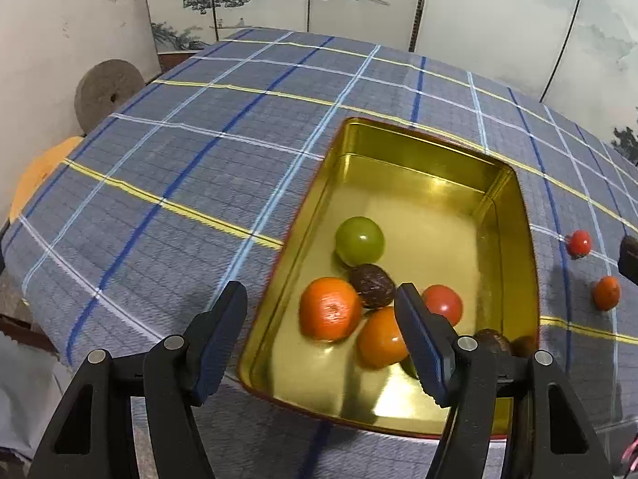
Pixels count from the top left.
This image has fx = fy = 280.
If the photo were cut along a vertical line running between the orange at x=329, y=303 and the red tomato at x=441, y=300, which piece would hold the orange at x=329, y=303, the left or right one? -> left
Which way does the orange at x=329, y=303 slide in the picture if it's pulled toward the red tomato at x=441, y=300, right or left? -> right
